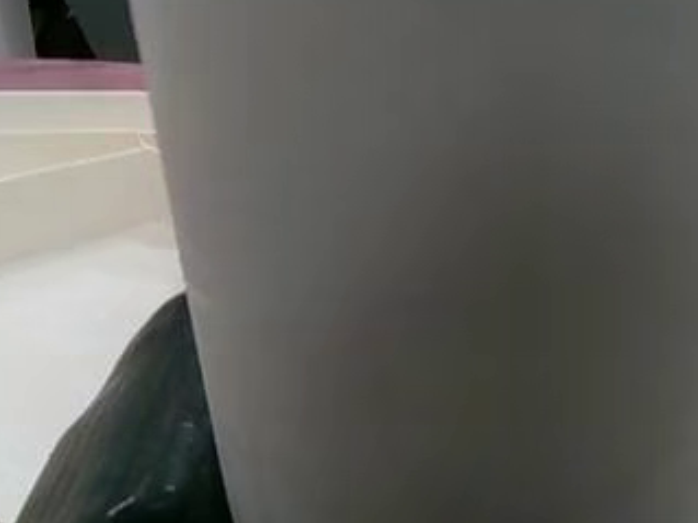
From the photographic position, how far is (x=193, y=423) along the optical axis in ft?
0.206

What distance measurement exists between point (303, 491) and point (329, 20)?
1.21 inches

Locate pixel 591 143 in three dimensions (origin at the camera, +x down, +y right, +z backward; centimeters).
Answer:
(-0.8, 1.6, -5.9)

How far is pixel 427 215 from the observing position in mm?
63

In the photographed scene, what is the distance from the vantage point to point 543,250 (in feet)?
0.208

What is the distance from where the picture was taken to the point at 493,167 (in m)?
0.061

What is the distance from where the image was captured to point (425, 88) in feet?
0.193

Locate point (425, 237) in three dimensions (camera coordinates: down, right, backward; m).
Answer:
(-0.002, 0.006, -0.064)

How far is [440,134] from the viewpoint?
0.197 feet

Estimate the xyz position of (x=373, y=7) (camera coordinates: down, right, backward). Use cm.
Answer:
(-1.6, 0.2, -5.7)

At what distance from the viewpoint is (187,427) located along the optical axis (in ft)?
0.205

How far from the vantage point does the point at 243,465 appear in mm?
60

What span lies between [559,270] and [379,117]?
17mm

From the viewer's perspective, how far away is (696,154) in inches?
2.37
